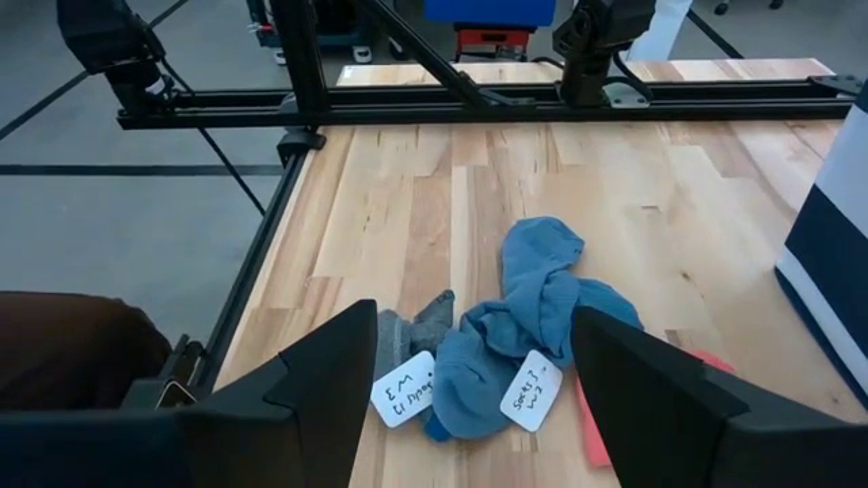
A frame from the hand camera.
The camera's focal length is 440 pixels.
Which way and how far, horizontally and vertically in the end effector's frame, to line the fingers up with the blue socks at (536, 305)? right: 6.3cm / down: 9.9cm
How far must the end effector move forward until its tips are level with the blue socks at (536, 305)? 19.5cm
